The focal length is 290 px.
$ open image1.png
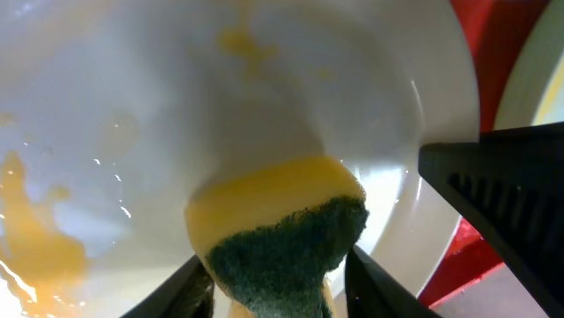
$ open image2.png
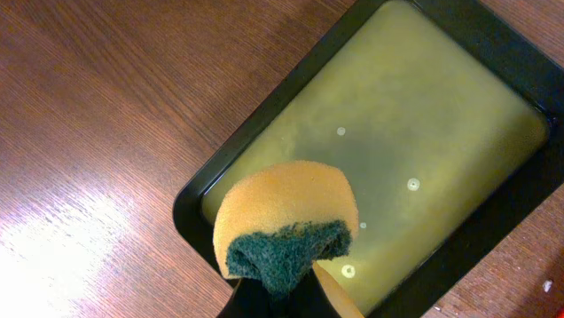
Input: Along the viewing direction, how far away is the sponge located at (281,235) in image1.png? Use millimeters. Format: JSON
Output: {"value_mm": 73}
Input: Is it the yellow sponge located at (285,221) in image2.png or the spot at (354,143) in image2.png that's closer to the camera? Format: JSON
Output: {"value": "yellow sponge located at (285,221) in image2.png"}
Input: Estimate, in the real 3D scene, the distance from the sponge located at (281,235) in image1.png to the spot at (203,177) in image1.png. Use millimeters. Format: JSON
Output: {"value_mm": 38}
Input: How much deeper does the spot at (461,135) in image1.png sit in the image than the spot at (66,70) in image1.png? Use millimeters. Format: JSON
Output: {"value_mm": 44}
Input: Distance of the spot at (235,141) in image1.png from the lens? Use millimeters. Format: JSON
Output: {"value_mm": 96}
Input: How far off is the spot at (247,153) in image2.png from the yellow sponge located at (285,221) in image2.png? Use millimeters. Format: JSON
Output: {"value_mm": 190}
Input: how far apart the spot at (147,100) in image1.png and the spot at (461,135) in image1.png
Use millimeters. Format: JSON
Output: {"value_mm": 114}
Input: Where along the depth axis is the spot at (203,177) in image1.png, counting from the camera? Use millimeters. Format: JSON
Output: {"value_mm": 97}
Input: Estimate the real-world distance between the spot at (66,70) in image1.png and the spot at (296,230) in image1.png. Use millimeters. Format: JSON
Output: {"value_mm": 69}
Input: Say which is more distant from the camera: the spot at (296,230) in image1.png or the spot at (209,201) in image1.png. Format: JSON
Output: {"value": "spot at (209,201) in image1.png"}
